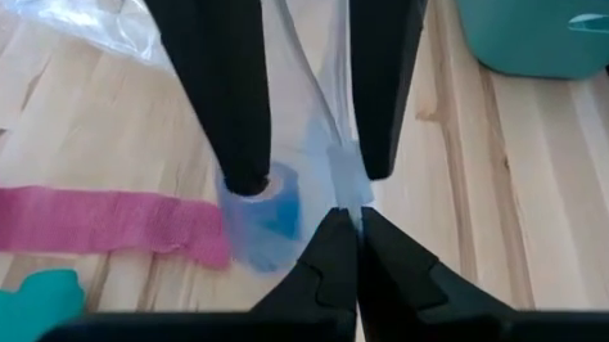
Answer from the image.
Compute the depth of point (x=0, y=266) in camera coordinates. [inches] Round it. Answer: 12 in or so.
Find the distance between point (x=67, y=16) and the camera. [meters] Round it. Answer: The depth is 0.39 m.
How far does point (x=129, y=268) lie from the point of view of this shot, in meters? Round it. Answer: Looks like 0.31 m.
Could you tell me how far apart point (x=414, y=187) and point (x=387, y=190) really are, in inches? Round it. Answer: That's roughly 1 in.
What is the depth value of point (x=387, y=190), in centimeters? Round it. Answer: I'd estimate 36 cm.
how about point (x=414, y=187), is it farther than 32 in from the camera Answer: No
